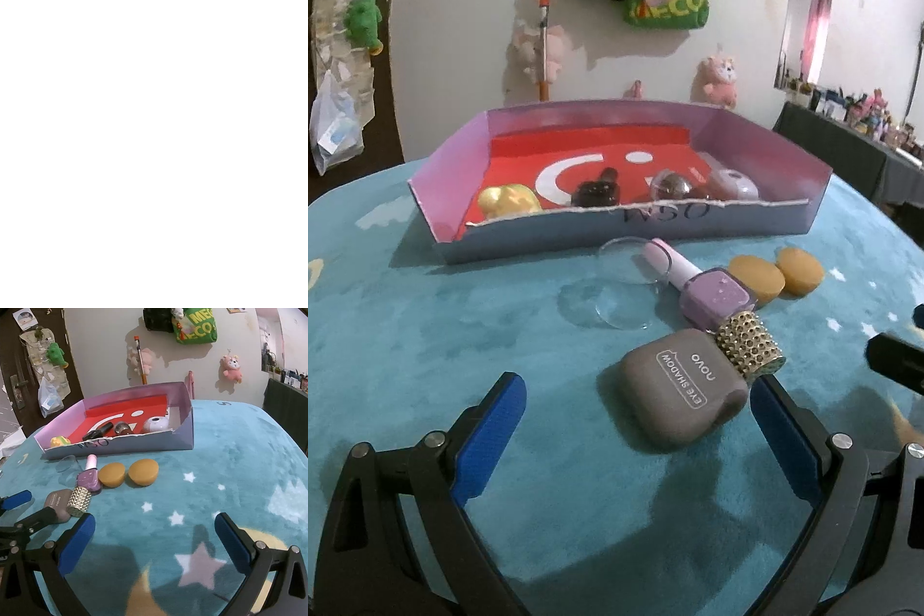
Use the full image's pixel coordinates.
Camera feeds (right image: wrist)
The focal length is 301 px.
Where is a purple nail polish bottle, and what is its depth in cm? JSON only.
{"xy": [707, 289], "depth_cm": 15.9}
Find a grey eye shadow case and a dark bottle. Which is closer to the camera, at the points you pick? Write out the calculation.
Grey eye shadow case: at (682, 390), depth ≈ 11.6 cm
Dark bottle: at (598, 187), depth ≈ 22.4 cm
Comparison: 11.6 < 22.4
Closer to the camera: grey eye shadow case
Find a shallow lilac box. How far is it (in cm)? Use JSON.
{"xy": [765, 144], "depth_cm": 28.1}
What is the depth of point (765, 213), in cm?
20.9
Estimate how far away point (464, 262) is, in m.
0.18
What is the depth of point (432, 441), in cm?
6.3
